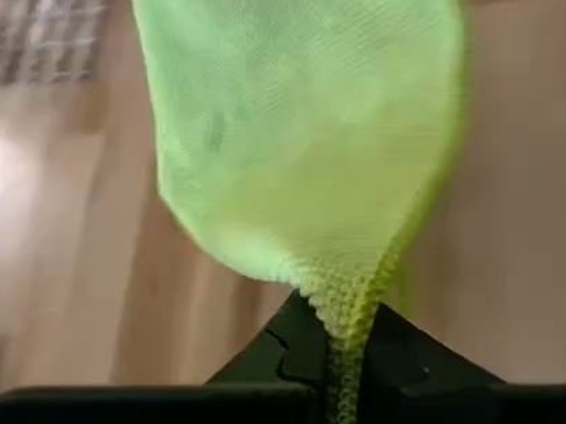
If I'm looking through this camera, how far away is the point at (509, 201)?
1) 6.5 cm
2) 22.2 cm
3) 12.0 cm
4) 3.5 cm
=> 2)
Is the point at (195, 291) less than 54 cm from the camera?
1) No
2) Yes
=> 2)
From where this photo was taken, how far away is the point at (498, 59)?
1) 34.7 cm
2) 24.6 cm
=> 2)
Looking at this photo, what's the depth of the point at (469, 199)?
1) 12.3 cm
2) 22.8 cm
=> 2)
From where this photo was taken, how far away is the point at (482, 102)?
1) 14.6 cm
2) 24.1 cm
=> 2)
Tell me which of the point at (173, 404) and the point at (458, 261) sits nearer to the lens.
1) the point at (173, 404)
2) the point at (458, 261)
=> 1)
How far would I have to move to get from the point at (195, 291) to the point at (469, 199) in a straight line?
1) 9.2 cm
2) 16.0 cm
=> 2)
